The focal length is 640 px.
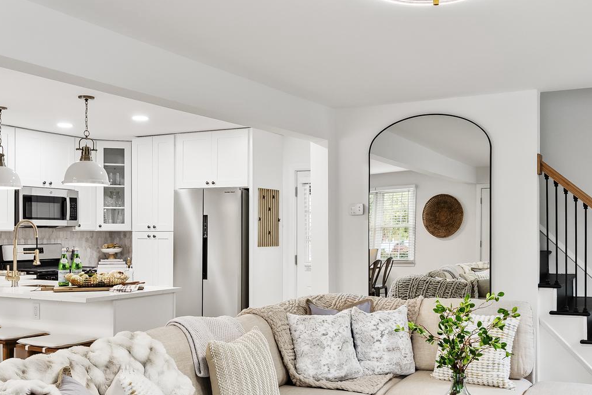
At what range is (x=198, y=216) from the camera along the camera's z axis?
277 inches

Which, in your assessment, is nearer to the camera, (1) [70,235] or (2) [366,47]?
(2) [366,47]

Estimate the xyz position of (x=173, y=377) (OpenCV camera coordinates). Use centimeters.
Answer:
(-52, 77, 270)

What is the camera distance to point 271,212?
278 inches

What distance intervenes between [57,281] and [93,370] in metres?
3.44

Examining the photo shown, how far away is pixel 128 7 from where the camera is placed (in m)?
3.10

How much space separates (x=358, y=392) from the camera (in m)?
3.59

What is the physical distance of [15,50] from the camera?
300 cm

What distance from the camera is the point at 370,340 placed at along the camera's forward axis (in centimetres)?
397

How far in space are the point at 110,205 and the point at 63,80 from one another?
4.42 metres

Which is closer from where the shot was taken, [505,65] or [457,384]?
[457,384]

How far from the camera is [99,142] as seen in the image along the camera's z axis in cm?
758

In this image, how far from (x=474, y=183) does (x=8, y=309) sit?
3.86m

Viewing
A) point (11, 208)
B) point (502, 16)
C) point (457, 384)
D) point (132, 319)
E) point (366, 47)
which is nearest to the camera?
point (457, 384)

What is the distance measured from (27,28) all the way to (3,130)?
4054 millimetres

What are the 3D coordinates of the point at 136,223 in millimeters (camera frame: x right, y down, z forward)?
(-1861, 314, 7541)

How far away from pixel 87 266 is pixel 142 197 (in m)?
1.12

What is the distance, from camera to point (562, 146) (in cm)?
567

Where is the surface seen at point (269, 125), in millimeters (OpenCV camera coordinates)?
(-191, -533, 4836)

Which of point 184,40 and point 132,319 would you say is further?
point 132,319

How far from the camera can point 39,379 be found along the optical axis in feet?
7.46

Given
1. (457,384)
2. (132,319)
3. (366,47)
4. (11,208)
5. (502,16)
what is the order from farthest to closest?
1. (11,208)
2. (132,319)
3. (366,47)
4. (502,16)
5. (457,384)

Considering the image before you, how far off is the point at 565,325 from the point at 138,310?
3.21 metres
